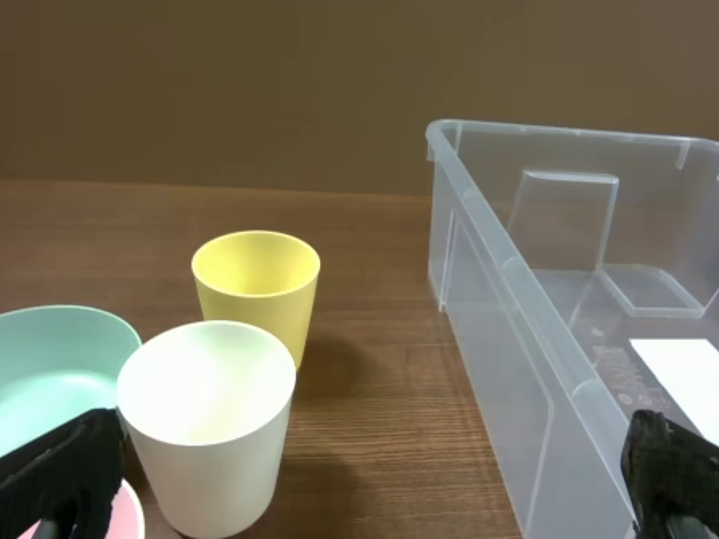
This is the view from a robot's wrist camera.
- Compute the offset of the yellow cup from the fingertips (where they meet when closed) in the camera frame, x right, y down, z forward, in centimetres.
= (-8.2, -2.3, 25.9)
